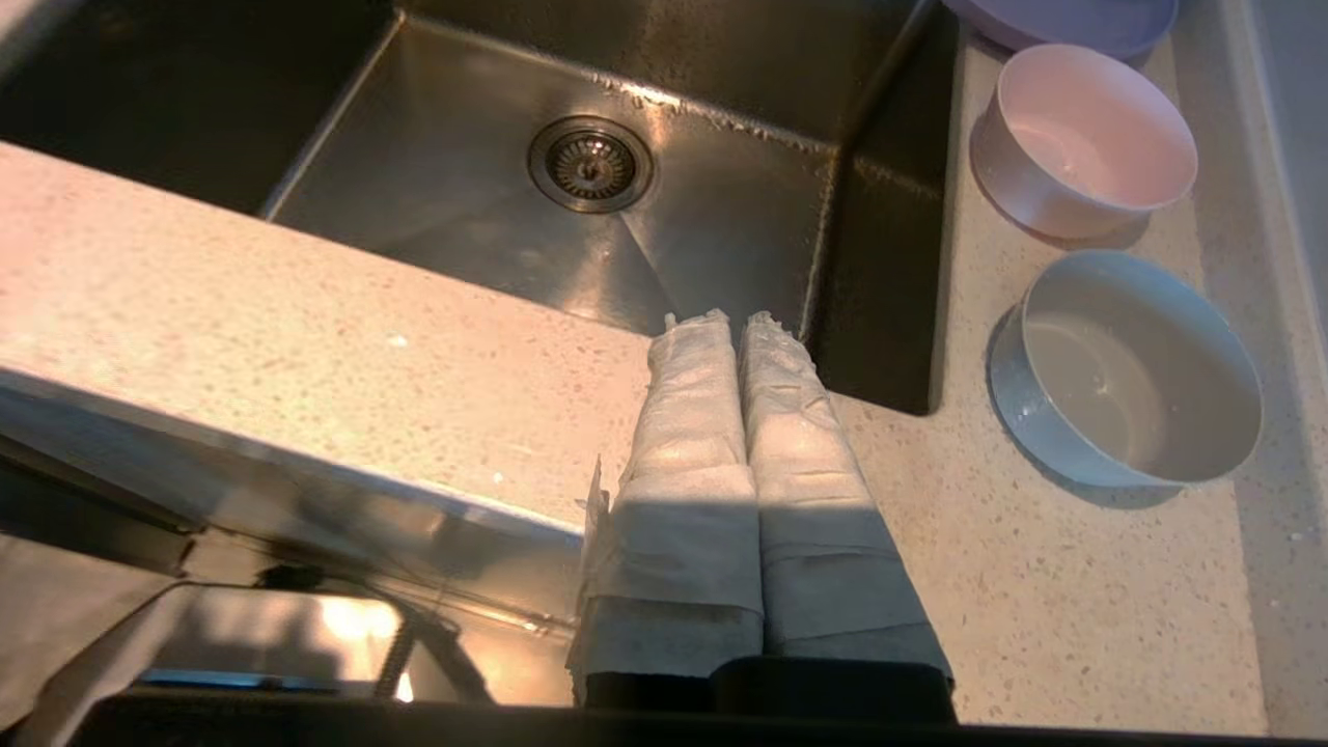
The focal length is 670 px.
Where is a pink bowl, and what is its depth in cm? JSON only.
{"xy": [1085, 157], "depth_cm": 41.4}
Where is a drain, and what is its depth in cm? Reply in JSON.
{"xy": [587, 154], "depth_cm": 64.1}
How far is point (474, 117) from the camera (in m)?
0.633
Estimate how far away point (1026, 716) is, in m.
0.274
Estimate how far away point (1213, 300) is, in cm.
38.6
